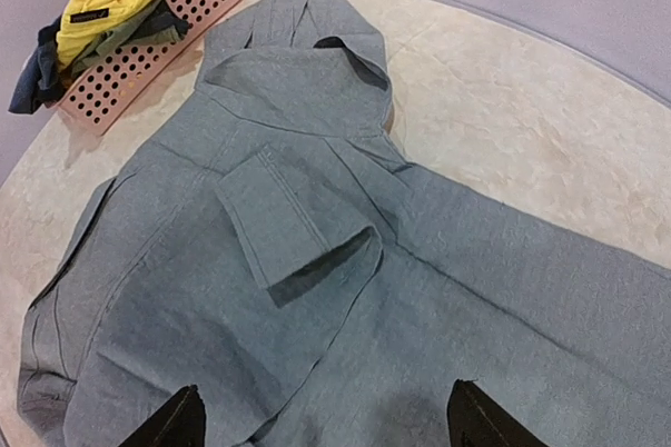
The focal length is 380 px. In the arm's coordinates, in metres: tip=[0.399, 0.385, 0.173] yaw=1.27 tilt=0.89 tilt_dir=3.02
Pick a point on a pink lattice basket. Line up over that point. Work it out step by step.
Pink lattice basket: at (101, 93)
Where the gripper would land: (380, 389)
Gap right in the picture ≈ -0.284 m
Gap up in the picture ≈ 0.297 m
Picture right, in the arm's axes = (cos(yaw), sin(yaw)) = (cos(1.27), sin(1.27)) = (0.296, 0.955)
Picture up, in the arm's axes = (-sin(yaw), cos(yaw)) = (-0.955, 0.296)
Move = gap right · picture right + gap up · picture up = -0.284 · (0.296, 0.955) + 0.297 · (-0.955, 0.296) = (-0.368, -0.183) m
Goal = tip + move = (0.399, 0.385) + (-0.368, -0.183) = (0.031, 0.202) m
Length of the move = √((-0.368)² + (-0.183)²) = 0.411 m
Lined up before the move (within 0.02 m)? 0.411 ≥ 0.02, so no
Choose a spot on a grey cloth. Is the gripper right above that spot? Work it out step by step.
Grey cloth: at (267, 260)
Where the gripper would land: (380, 389)
Gap right in the picture ≈ -0.065 m
Gap up in the picture ≈ 0.086 m
Picture right, in the arm's axes = (cos(yaw), sin(yaw)) = (cos(1.27), sin(1.27)) = (0.296, 0.955)
Picture up, in the arm's axes = (-sin(yaw), cos(yaw)) = (-0.955, 0.296)
Move = gap right · picture right + gap up · picture up = -0.065 · (0.296, 0.955) + 0.086 · (-0.955, 0.296) = (-0.101, -0.037) m
Goal = tip + move = (0.399, 0.385) + (-0.101, -0.037) = (0.298, 0.348) m
Length of the move = √((-0.101)² + (-0.037)²) = 0.108 m
Lined up (within 0.02 m)? 0.108 ≥ 0.02, so no
